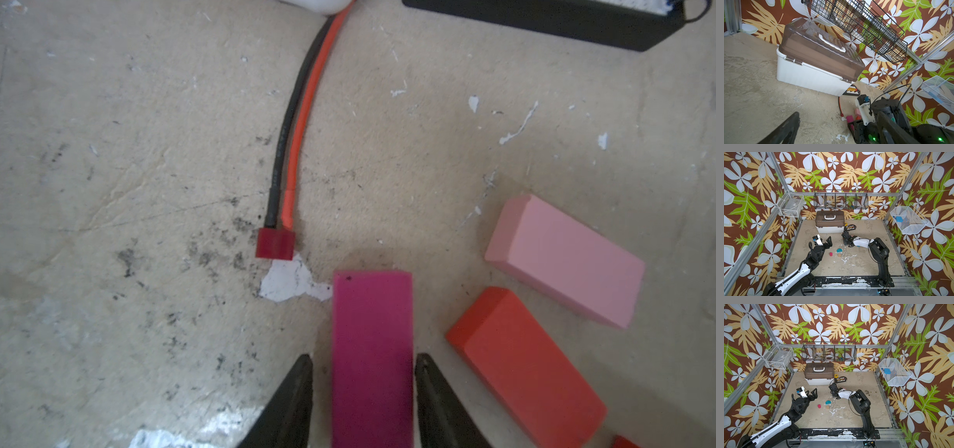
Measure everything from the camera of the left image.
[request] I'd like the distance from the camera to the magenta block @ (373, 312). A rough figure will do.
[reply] 3 in
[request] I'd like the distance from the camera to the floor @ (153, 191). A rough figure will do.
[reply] 4 in
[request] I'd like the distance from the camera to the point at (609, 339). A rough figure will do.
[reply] 5 in
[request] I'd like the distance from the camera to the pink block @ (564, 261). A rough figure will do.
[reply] 4 in
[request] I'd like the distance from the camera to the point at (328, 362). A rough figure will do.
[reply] 4 in
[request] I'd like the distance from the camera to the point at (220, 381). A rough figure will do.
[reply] 4 in
